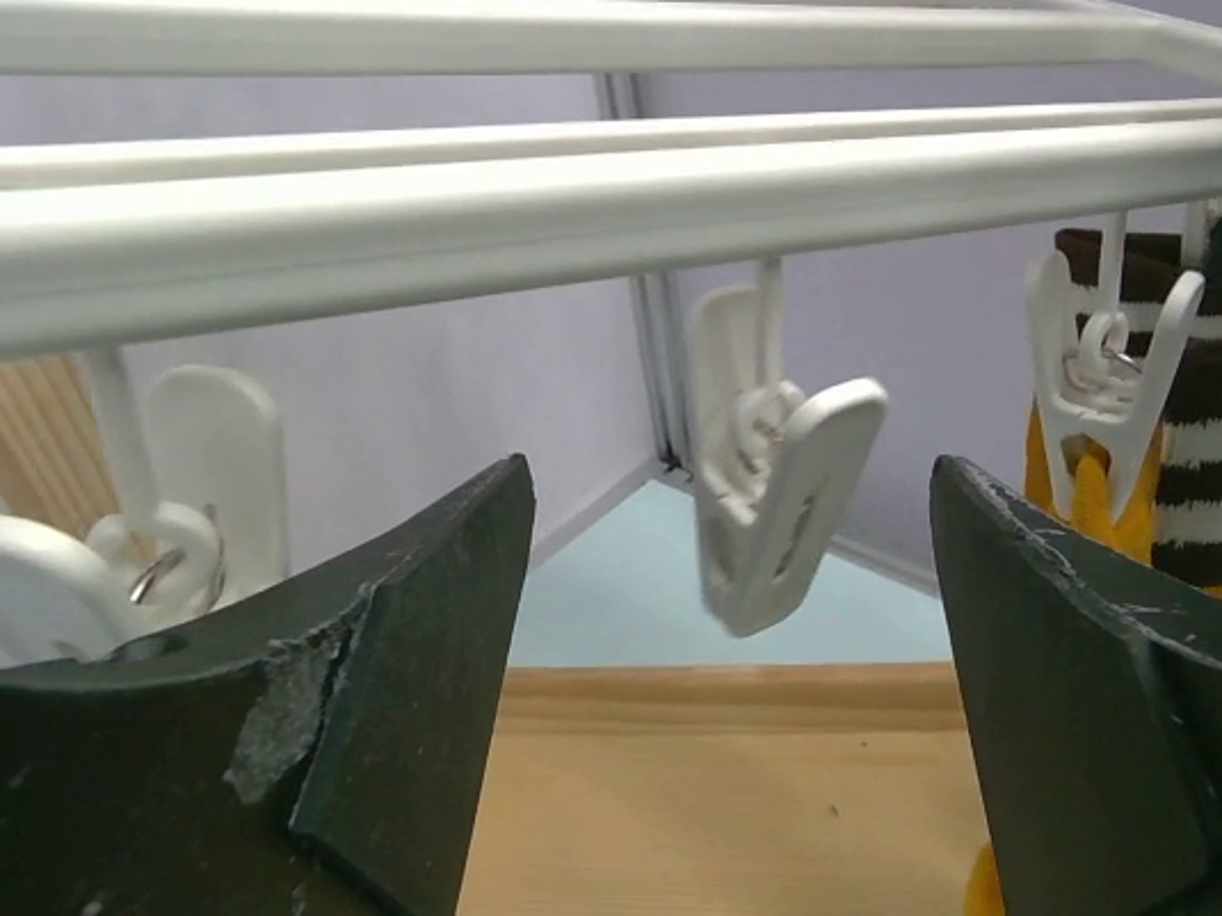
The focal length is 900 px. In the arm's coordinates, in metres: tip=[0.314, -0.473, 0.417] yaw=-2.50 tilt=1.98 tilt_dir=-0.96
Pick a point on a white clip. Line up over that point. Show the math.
White clip: at (1099, 396)
Spot straight below the gripper: below the image
Offset right in the image: about 0.074 m
Offset up in the image: about 0.032 m
Image right, in the arm's axes = (cos(yaw), sin(yaw)) = (cos(-2.50), sin(-2.50)) = (-0.801, -0.598)
Image up, in the arm's axes = (-sin(yaw), cos(yaw)) = (0.598, -0.801)
Move = offset right * image right + offset up * image up = 0.074 * (-0.801, -0.598) + 0.032 * (0.598, -0.801) = (-0.040, -0.070) m
Goal = tip + move = (0.314, -0.473) + (-0.040, -0.070) = (0.274, -0.543) m
Length of the move = sqrt((-0.040)^2 + (-0.070)^2) = 0.081 m
Lined up already (within 0.02 m)? 0.081 >= 0.02, so no
